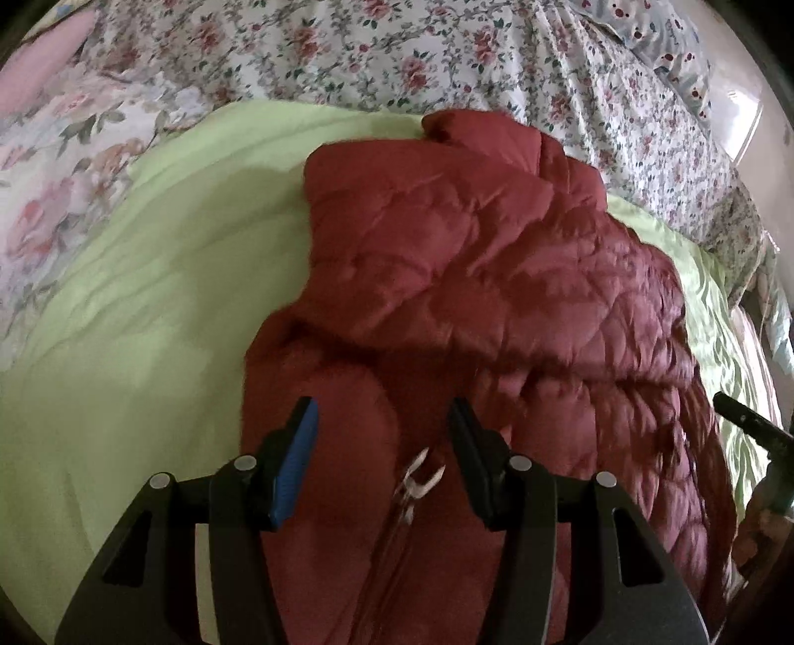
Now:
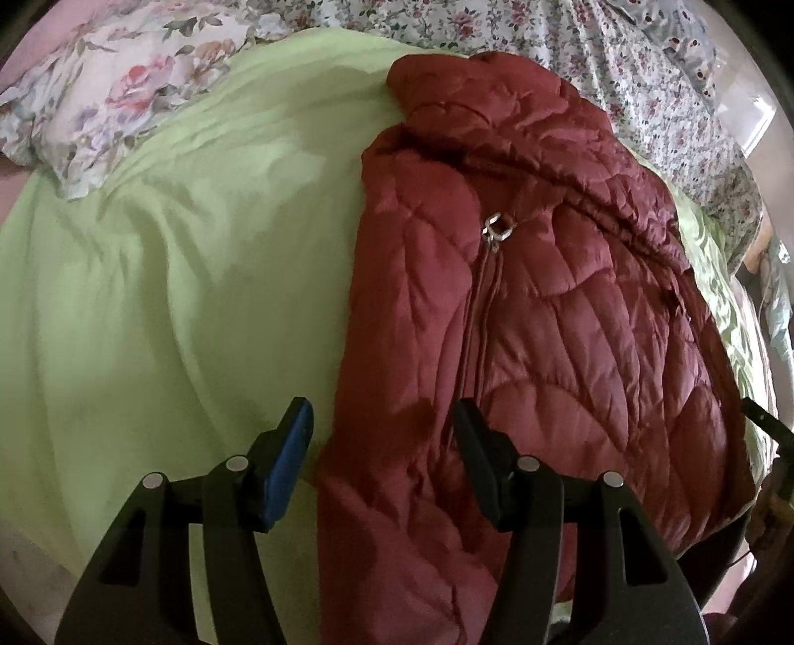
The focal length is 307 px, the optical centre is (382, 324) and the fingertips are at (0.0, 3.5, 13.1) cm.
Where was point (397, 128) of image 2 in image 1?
[285, 314]
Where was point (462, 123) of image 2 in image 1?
[375, 301]
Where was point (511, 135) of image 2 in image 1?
[460, 294]
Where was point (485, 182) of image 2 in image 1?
[413, 386]
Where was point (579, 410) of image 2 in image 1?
out of view
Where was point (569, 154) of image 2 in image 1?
[550, 303]
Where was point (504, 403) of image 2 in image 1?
out of view
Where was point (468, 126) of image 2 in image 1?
[385, 305]
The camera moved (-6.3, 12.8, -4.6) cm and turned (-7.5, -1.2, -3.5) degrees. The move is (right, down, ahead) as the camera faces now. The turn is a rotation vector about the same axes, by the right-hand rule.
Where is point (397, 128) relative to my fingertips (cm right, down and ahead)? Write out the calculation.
In image 1: (285, 314)
Lens distortion: too large to triangulate
Estimated depth ≈ 21.2 cm
Right of the camera ≈ 1.2 cm
Down from the camera ≈ -15.9 cm
From the fingertips = (right, down, depth) − fingertips = (1.2, -15.9, 21.2) − (0.0, 3.5, 13.1) = (1.2, -19.4, 8.1) cm
Would closing now pinch that exact spot? no
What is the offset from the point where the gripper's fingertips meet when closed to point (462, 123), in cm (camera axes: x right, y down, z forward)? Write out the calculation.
In image 1: (375, 301)
Lens distortion: too large to triangulate
Estimated depth ≈ 20.2 cm
Right of the camera ≈ 6.4 cm
Down from the camera ≈ -16.2 cm
From the fingertips = (right, down, depth) − fingertips = (6.4, -16.2, 20.2) − (0.0, 3.5, 13.1) = (6.4, -19.7, 7.1) cm
Would closing now pinch that exact spot? no
